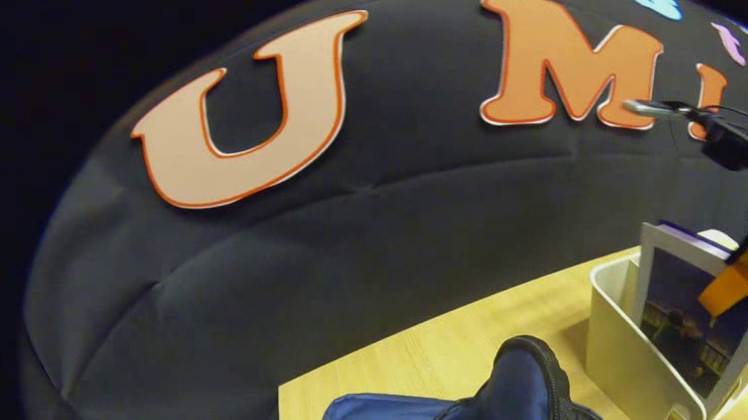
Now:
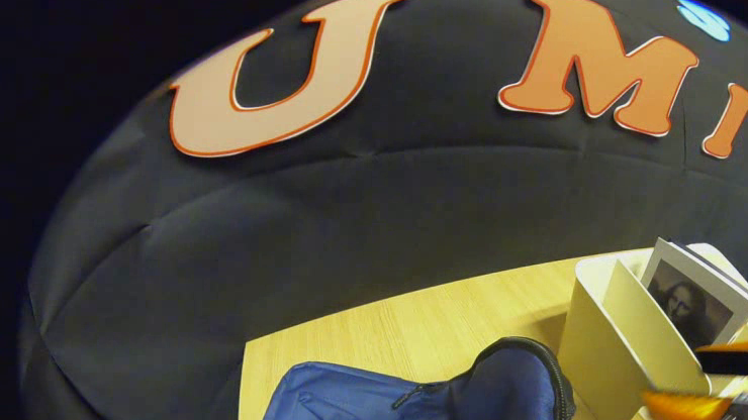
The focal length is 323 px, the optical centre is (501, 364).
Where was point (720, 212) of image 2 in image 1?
[721, 195]
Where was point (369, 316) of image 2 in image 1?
[397, 344]
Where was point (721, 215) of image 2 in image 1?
[722, 198]
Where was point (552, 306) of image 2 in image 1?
[573, 314]
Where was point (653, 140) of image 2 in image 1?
[640, 134]
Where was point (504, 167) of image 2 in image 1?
[503, 183]
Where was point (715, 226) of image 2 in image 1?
[719, 210]
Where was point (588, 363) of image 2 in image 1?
[614, 366]
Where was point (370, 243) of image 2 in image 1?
[386, 275]
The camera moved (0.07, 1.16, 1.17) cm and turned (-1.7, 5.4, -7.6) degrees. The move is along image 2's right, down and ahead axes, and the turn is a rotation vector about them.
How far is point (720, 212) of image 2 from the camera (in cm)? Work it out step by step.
In image 1: (721, 195)
Lens distortion: too large to triangulate
Estimated depth ≈ 70.2 cm
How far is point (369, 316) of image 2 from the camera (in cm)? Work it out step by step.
In image 1: (397, 344)
Lens distortion: too large to triangulate
Estimated depth ≈ 56.2 cm
